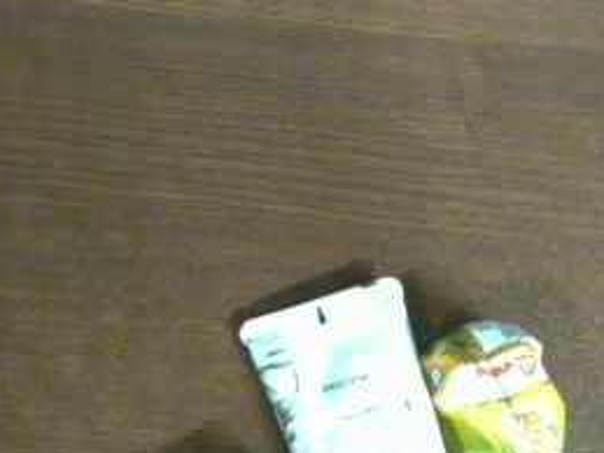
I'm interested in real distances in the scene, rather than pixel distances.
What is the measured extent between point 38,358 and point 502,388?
8.03 inches

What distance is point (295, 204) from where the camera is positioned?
37.4cm

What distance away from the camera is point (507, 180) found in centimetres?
39.1

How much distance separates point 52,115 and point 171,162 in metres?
0.063

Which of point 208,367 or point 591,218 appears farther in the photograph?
point 591,218

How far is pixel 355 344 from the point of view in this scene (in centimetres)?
33.5

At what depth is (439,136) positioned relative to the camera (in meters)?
0.393

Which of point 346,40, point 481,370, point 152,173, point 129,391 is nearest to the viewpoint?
point 481,370

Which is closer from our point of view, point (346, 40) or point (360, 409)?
point (360, 409)

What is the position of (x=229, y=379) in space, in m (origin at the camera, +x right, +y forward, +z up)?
(-0.034, 0.347, -0.071)

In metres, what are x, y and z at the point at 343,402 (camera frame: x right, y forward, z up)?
(0.018, 0.325, -0.076)

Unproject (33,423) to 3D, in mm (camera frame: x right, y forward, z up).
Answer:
(-120, 331, -88)

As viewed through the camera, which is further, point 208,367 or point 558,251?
point 558,251

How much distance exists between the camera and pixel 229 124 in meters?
0.380

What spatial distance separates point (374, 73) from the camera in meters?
0.398

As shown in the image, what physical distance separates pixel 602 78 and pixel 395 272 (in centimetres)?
16.0

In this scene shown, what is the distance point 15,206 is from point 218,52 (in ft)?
0.417

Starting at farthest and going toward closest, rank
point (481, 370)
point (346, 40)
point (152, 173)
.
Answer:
point (346, 40) → point (152, 173) → point (481, 370)

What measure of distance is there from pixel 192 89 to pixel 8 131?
0.092 meters

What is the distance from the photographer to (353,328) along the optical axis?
0.338 metres

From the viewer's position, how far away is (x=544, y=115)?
0.403m

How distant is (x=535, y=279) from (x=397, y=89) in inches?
4.67

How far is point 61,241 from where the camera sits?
1.163 ft
